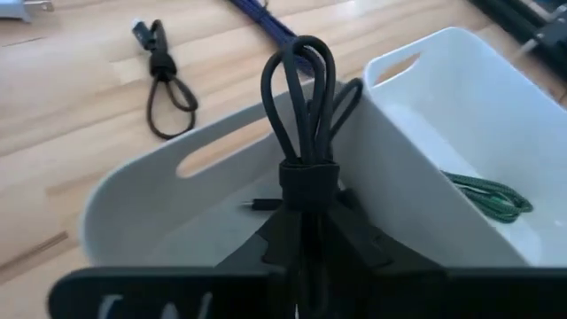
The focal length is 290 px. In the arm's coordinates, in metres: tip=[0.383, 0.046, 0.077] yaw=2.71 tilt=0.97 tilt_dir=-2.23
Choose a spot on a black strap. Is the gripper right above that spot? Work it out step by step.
Black strap: pixel (309, 177)
Where the gripper would land: (312, 211)
Error right in the picture ~ -0.009 m
Error up in the picture ~ 0.001 m
Picture right, in the arm's axes = (cos(yaw), sin(yaw)) = (cos(2.71), sin(2.71)) = (-0.908, 0.418)
Picture up, in the arm's axes = (-sin(yaw), cos(yaw)) = (-0.418, -0.908)
Move = error right * picture right + error up * picture up = -0.009 * (-0.908, 0.418) + 0.001 * (-0.418, -0.908) = (0.008, -0.005) m
Goal = tip + move = (0.383, 0.046) + (0.008, -0.005) = (0.391, 0.041) m
Length of the move = sqrt(0.008**2 + (-0.005)**2) = 0.009 m
Lined up (within 0.02 m)? 0.009 < 0.02, so yes
